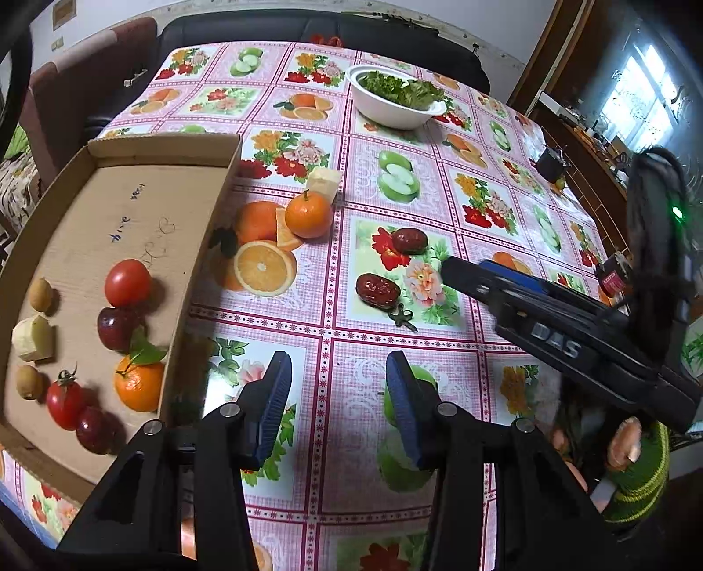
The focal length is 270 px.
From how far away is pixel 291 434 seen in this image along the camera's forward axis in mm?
142

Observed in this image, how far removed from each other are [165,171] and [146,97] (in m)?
0.258

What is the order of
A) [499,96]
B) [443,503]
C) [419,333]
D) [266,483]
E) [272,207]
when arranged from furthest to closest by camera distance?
[499,96]
[272,207]
[419,333]
[266,483]
[443,503]

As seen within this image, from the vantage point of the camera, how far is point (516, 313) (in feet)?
0.331

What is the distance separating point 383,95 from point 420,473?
40.3 cm

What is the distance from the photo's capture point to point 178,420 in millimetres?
130

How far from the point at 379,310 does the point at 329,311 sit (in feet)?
0.121

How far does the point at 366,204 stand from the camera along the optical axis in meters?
0.245

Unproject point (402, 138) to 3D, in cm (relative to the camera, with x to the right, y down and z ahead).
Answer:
(8.6, -20.1, 31.7)

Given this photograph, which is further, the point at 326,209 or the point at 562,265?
the point at 562,265

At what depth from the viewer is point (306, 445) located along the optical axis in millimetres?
141

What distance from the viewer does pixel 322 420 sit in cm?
15.0

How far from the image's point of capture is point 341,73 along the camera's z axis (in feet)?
1.166

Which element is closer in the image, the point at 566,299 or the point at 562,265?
the point at 566,299

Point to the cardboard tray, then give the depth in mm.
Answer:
(206, 229), 154 mm

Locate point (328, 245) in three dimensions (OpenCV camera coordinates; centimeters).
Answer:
(-0.7, -3.4, 21.3)

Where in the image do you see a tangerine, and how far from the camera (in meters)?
(308, 214), 0.191 meters

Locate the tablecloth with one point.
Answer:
(360, 408)

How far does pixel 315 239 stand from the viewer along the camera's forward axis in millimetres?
214

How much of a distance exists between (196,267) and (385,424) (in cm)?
15.3
